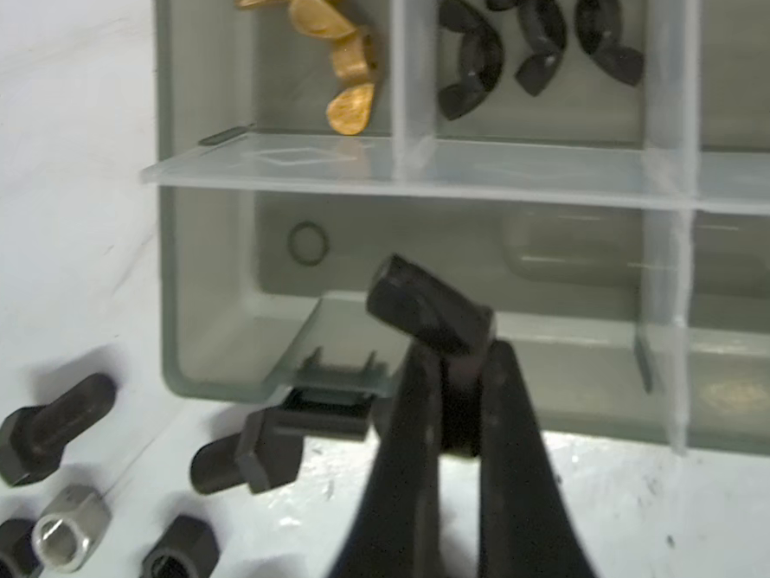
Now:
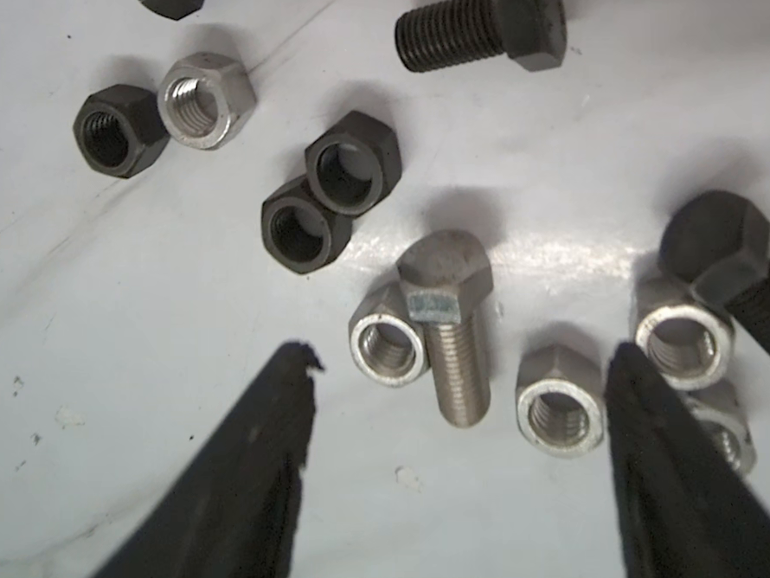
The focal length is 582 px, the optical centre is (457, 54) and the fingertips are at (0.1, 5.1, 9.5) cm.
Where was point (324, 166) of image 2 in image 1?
[157, 573]
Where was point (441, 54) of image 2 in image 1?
[216, 486]
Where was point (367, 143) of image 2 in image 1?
[183, 551]
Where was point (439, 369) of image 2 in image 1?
out of view
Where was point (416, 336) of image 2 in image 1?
out of view
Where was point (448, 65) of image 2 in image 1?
[223, 490]
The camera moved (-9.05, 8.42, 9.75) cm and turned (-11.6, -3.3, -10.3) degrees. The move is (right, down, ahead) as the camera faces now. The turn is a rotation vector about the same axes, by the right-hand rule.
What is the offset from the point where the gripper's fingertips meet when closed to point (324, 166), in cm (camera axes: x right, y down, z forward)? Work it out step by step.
Match in image 1: (157, 573)
Lens distortion: small, but non-square pixels can throw off triangulation
Depth ≈ 16.3 cm
Right of the camera ≈ -3.7 cm
Down from the camera ≈ 2.9 cm
Offset = (right, down, depth) − fingertips = (-3.7, 2.9, 16.3) − (0.1, 5.1, 9.5) = (-3.8, -2.2, 6.8) cm
Between the fingers? no
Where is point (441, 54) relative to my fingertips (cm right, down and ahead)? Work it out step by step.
Match in image 1: (216, 486)
Lens distortion: small, but non-square pixels can throw off triangulation
Depth ≈ 14.3 cm
Right of the camera = (x − centre x) × depth / focal length = (441 − 457) × 14.3 / 582 = -0.4 cm
Down from the camera = (y − centre y) × depth / focal length = (54 − 54) × 14.3 / 582 = 0.0 cm
Offset = (right, down, depth) − fingertips = (-0.4, 0.0, 14.3) − (0.1, 5.1, 9.5) = (-0.5, -5.1, 4.8) cm
Between the fingers? no
